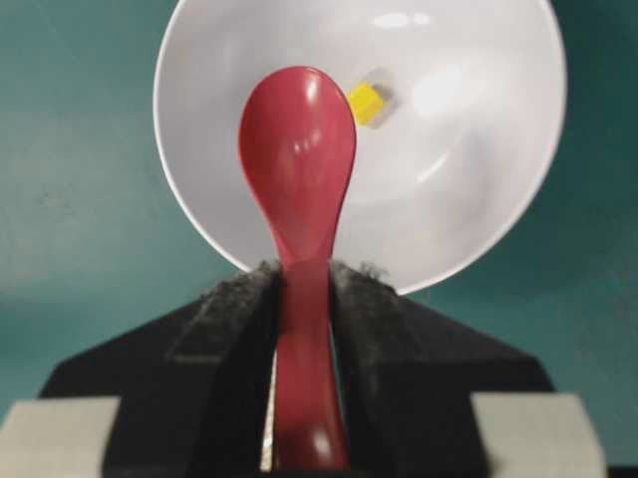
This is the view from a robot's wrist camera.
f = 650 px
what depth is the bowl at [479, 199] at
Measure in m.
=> It's about 0.232 m away.
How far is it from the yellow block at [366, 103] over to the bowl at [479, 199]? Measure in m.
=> About 0.065 m.
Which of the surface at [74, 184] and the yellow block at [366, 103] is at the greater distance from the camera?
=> That's the surface at [74, 184].
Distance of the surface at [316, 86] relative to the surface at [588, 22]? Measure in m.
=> It's about 0.155 m.
